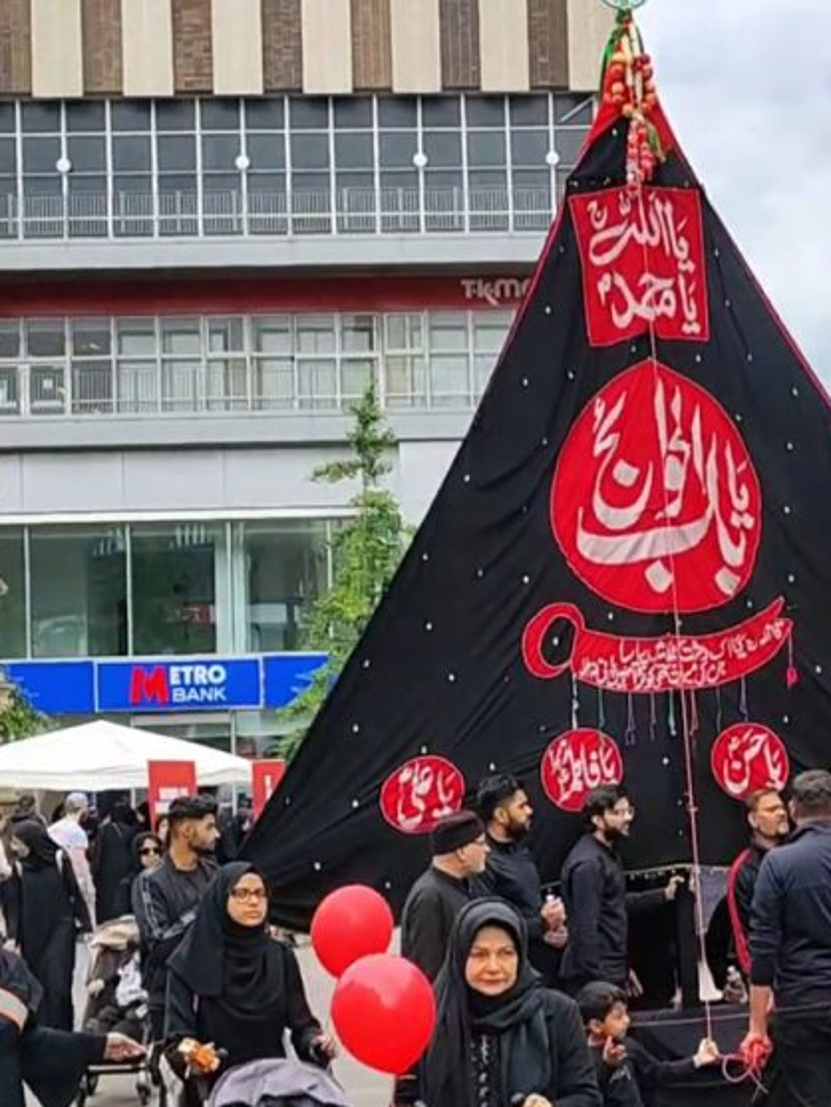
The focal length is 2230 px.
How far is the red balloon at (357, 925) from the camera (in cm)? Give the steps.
Edges: (311, 947), (389, 905)
Physical span ≈ 30.6 cm
Span in pixels = sqrt((389 - 311)^2 + (947 - 905)^2) = 89 px
Depth = focal length * physical span / span in pixels = 2230 * 30.6 / 89 = 766.7 cm
